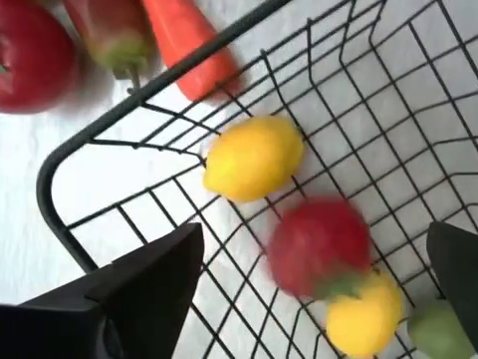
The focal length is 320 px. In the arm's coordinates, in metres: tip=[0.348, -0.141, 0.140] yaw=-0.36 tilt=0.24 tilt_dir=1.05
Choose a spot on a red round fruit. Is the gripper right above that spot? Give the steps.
Red round fruit: at (318, 244)
Spot straight below the gripper: (293, 187)
Error right in the picture ≈ 0.009 m
Error up in the picture ≈ -0.021 m
Picture right, in the arm's axes = (cos(yaw), sin(yaw)) = (cos(-0.36), sin(-0.36)) = (0.936, -0.352)
Picture up, in the arm's axes = (-sin(yaw), cos(yaw)) = (0.352, 0.936)
Move = error right × picture right + error up × picture up = 0.009 × (0.936, -0.352) + (-0.021) × (0.352, 0.936) = (0.001, -0.023) m
Goal = tip + move = (0.348, -0.141) + (0.001, -0.023) = (0.349, -0.164) m
Distance to move = √(0.001² + (-0.023)²) = 0.023 m
Lined up (within 0.02 m)? 0.023 ≥ 0.02, so no
